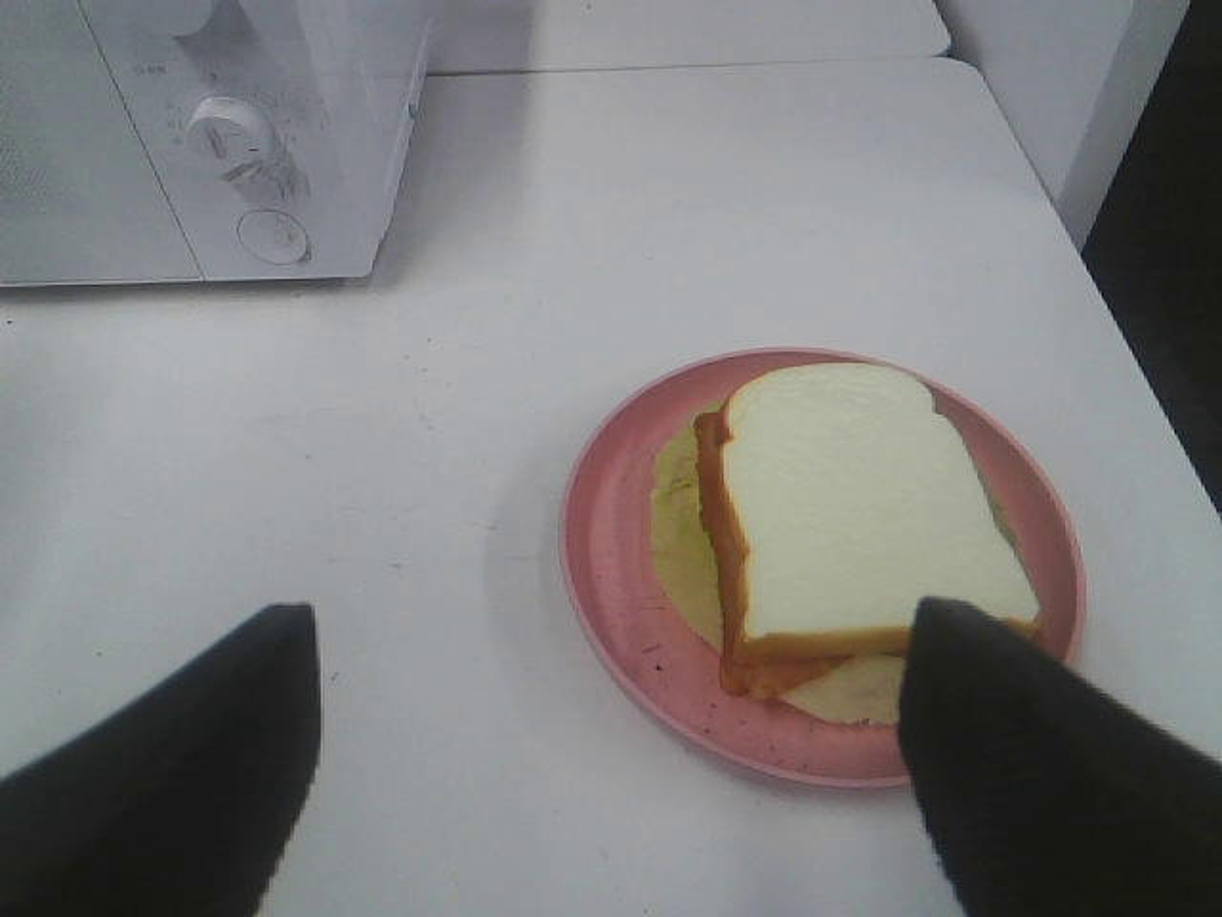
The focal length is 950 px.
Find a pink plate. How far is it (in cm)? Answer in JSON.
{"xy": [655, 658], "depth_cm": 38.1}
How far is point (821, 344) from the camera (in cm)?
50.8
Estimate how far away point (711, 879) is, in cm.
33.1
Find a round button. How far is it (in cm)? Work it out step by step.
Location: (273, 237)
Endpoints: (239, 237), (306, 237)
Apparent size = 306 - 239 = 67 px
Actual size ~ 3.5 cm
Distance = focal length * actual size / apparent size = 950 * 3.5 / 67 = 49.6 cm
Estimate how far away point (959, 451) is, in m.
0.391
